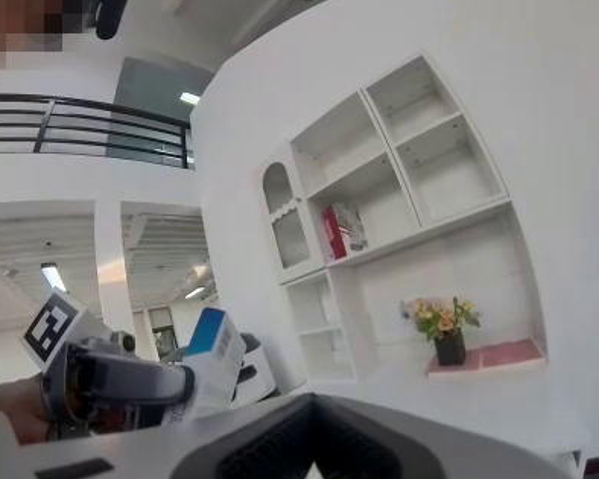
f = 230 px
**The point at (423,116) — depth in m? Format: JSON**
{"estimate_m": 0.92}

**Let me know whether the point at (131,228) is farther from the camera than 2 m. Format: JSON**
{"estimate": true}

**What's the z-distance of the point at (450,365) from the camera in m? Format: JSON**
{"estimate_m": 0.63}

**How much distance lies between the point at (423,116) and the point at (488,429), point to point in m? Format: JSON**
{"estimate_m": 1.16}

**How far does the camera sit from the point at (206,435) in m? Format: JSON**
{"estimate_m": 0.06}

**Find the depth of the point at (488,429). Report lengths in m. Format: JSON**
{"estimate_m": 0.29}

**Tell me how far it is between the point at (126,317) and the point at (458,279). Report lengths in m. Format: JSON**
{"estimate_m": 2.06}

